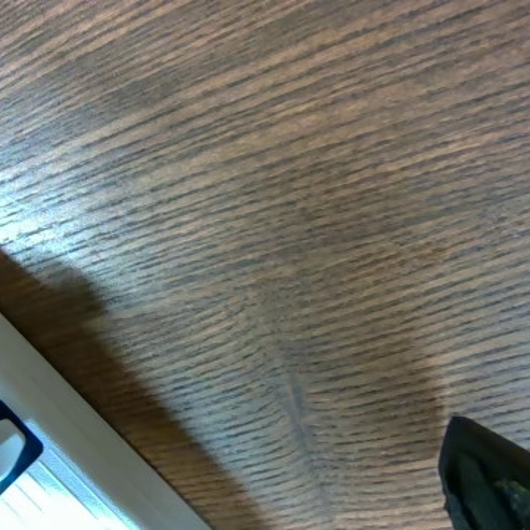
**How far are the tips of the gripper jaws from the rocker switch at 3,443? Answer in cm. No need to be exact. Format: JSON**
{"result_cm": 4}

